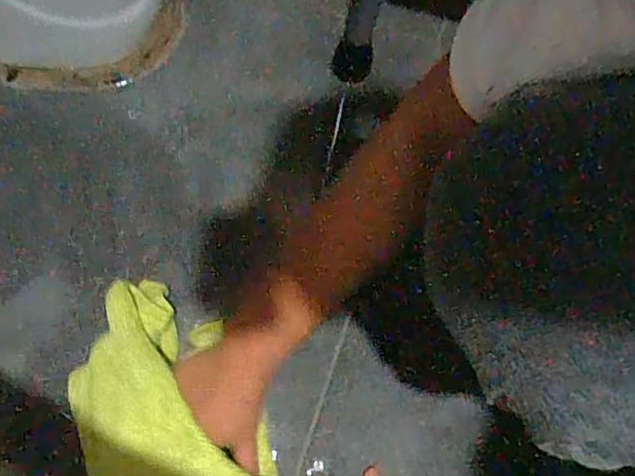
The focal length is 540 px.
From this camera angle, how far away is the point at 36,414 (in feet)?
1.471

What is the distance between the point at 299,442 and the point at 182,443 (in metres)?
0.113

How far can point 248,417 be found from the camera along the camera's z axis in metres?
0.407

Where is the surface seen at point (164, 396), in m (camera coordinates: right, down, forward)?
(-0.123, 0.128, 0.417)

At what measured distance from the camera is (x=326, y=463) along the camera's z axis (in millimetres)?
471

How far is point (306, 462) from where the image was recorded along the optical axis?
469 millimetres

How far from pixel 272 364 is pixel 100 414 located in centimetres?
16.1

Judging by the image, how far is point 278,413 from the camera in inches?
18.83

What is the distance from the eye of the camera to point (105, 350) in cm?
45.2

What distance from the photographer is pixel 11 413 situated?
44.2 cm

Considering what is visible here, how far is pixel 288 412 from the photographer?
0.480m

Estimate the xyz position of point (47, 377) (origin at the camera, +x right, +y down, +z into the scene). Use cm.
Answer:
(-25.0, 13.0, 46.9)

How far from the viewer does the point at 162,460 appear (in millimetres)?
413

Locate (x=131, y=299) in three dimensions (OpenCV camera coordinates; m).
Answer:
(-0.168, 0.057, 0.466)
